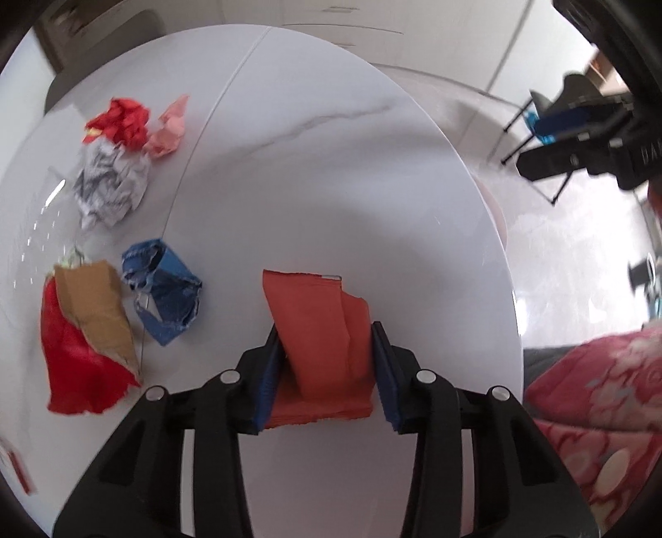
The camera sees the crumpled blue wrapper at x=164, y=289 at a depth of 11.9 centimeters.
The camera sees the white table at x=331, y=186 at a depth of 15.9 centimeters.
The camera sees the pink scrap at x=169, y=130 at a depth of 16.4 centimeters.
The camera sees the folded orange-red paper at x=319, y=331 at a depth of 10.3 centimeters.
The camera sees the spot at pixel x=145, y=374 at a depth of 11.9 centimeters.
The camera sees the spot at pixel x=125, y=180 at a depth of 14.0 centimeters.
